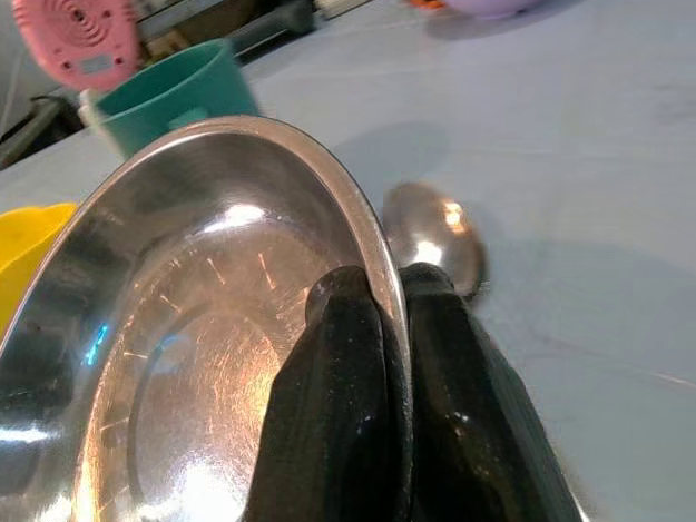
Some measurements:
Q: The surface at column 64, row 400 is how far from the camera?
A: 6.5 inches
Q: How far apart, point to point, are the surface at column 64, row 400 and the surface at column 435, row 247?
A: 5.9 inches
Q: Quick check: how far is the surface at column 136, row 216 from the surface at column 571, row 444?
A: 6.3 inches
